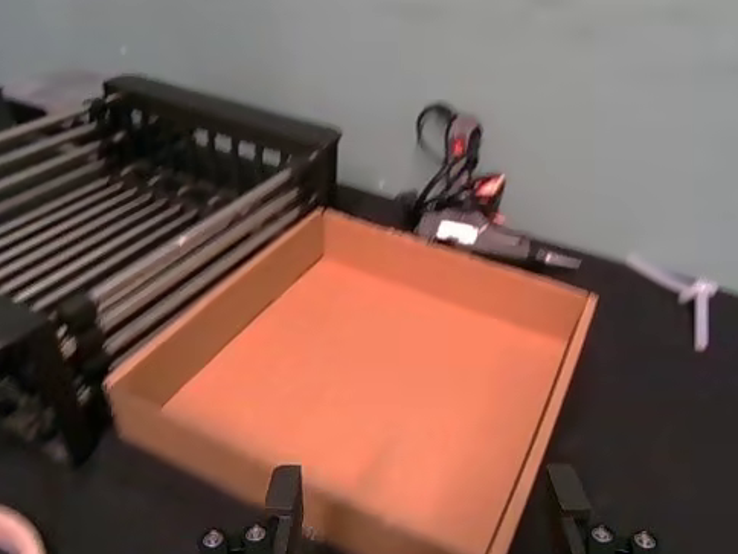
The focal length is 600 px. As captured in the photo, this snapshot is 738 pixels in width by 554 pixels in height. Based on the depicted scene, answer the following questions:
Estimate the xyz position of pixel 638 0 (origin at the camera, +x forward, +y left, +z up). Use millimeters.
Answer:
(374, -170, 174)

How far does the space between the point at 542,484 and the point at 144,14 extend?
1.781 ft

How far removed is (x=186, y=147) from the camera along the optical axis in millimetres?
482

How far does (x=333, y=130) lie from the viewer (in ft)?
1.421

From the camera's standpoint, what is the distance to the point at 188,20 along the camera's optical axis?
0.560 meters

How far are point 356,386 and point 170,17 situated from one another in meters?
0.413

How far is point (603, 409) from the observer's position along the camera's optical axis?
0.339 m

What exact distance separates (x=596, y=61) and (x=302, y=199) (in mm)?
221

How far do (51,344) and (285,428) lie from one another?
0.120 meters

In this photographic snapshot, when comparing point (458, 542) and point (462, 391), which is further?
point (462, 391)

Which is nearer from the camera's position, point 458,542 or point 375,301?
point 458,542

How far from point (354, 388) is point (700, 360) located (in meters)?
0.226

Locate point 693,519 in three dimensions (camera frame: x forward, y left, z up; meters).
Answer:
(0.280, -0.160, -0.120)

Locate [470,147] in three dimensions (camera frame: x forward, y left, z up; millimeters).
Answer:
(453, -77, 97)

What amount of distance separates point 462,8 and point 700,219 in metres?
0.228

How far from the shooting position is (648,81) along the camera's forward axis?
39.3cm

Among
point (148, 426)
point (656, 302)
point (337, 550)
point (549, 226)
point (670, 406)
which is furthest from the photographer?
point (549, 226)

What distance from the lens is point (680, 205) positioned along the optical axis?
0.423 meters

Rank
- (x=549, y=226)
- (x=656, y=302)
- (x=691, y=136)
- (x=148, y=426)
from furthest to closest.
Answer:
(x=549, y=226) → (x=656, y=302) → (x=691, y=136) → (x=148, y=426)

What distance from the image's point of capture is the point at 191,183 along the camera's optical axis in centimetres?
50.5

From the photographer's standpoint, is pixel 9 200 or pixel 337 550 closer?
pixel 337 550

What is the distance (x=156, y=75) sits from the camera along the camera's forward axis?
0.612 meters

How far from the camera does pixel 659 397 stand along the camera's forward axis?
34.8 centimetres
